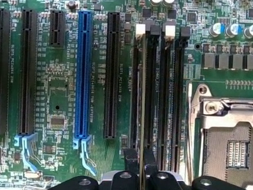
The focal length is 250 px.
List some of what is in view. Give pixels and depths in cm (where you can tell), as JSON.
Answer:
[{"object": "CPU socket", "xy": [237, 150], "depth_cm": 18.8}, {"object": "ram", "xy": [143, 121]}]

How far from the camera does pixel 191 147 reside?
0.610 feet

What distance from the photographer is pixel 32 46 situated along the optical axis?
0.582 ft

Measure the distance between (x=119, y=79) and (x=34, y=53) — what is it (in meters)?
0.065

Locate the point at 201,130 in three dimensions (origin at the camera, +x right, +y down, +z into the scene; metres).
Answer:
(0.054, 0.026, 0.185)

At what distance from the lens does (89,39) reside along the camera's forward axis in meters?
0.175

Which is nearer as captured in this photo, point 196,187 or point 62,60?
point 196,187

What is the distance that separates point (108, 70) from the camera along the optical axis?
0.179 metres

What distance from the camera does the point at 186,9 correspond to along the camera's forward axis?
0.605 feet

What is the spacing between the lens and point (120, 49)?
183mm

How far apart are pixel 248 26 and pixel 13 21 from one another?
17.4 centimetres

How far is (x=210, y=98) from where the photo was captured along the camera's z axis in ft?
0.606

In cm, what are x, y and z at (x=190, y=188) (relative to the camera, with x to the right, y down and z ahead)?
(2.7, 4.0, 10.8)

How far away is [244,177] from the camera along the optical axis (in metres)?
0.189

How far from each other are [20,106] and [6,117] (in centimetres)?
1.7

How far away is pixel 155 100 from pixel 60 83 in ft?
0.233

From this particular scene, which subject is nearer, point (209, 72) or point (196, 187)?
point (196, 187)
